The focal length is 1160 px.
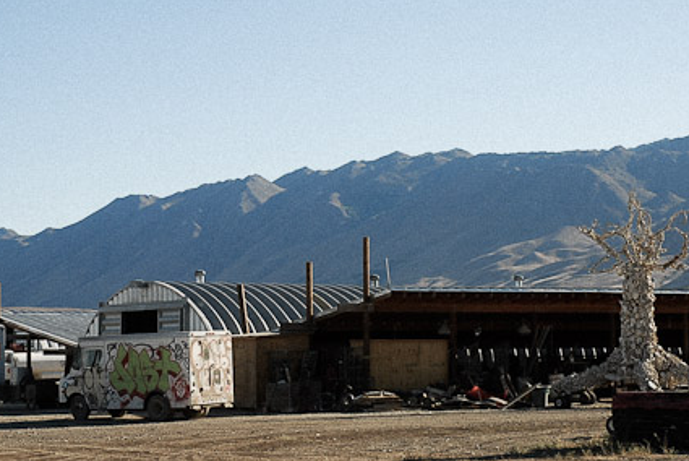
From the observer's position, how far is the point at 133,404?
31.7 meters

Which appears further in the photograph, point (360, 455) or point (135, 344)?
point (135, 344)

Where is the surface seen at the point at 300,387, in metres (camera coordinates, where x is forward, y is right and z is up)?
(36.32, -1.36, -4.89)

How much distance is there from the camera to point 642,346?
33171mm

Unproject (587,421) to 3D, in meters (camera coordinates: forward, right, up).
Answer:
(27.48, 5.79, -4.54)

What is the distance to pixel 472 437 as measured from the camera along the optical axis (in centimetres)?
2353

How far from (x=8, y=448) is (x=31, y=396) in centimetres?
1859

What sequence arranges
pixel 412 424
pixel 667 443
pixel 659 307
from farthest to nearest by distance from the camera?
pixel 659 307 > pixel 412 424 > pixel 667 443

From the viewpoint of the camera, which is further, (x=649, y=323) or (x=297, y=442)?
(x=649, y=323)

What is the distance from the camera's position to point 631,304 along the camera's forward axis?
33.4 metres

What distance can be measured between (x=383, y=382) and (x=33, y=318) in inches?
841

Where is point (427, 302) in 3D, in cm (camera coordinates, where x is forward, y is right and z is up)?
(3683, 262, -229)

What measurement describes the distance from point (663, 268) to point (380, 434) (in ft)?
42.8

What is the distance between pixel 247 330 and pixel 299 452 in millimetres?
20414

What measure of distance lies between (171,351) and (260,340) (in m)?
6.80

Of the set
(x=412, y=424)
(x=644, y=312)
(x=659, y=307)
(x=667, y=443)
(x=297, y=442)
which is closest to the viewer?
(x=667, y=443)

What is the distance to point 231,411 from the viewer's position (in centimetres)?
3717

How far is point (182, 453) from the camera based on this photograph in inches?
834

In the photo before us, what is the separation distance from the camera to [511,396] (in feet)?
121

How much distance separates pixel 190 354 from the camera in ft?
101

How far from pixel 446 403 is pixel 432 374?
319 cm

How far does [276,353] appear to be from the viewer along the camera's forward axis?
124ft
